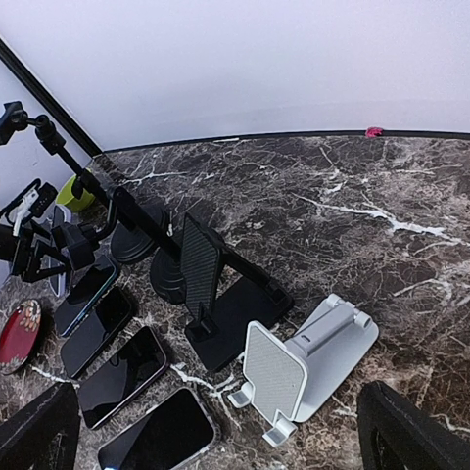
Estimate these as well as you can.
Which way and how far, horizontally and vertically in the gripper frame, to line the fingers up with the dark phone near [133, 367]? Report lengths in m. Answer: 0.101 meters left / 0.216 meters down.
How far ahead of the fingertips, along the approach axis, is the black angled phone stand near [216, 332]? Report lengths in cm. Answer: Around 16.4 centimeters.
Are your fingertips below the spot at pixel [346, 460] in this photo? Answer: No.
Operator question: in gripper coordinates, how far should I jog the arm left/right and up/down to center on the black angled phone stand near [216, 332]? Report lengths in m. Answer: 0.001 meters left / 0.117 meters down.
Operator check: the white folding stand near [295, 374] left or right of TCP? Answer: Right.
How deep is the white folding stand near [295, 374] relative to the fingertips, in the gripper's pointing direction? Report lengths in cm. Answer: Around 9.0 centimeters.
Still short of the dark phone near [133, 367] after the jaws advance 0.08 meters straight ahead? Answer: Yes.
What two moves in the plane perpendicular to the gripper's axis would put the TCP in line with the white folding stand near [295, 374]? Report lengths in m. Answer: 0.053 meters right / 0.092 meters down.
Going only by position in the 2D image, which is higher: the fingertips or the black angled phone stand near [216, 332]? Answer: The black angled phone stand near [216, 332].
